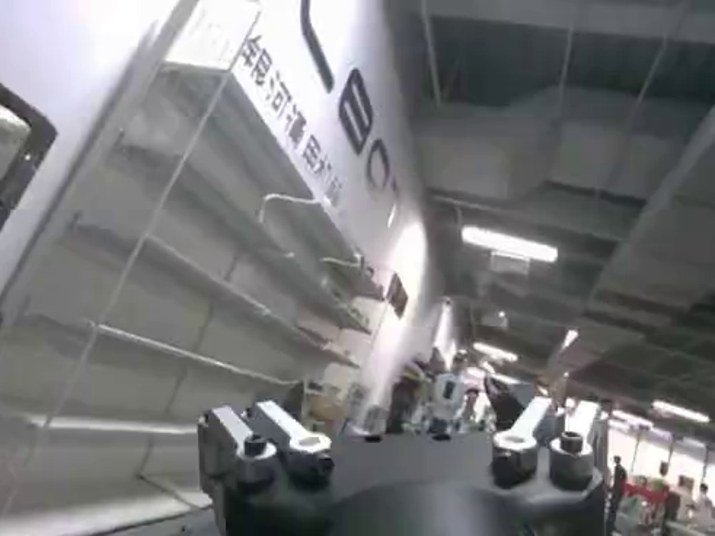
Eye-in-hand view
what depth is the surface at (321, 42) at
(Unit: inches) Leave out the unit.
124.4
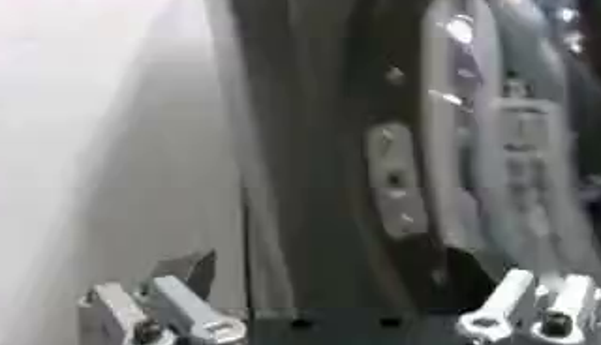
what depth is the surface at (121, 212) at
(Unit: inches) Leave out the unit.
45.0
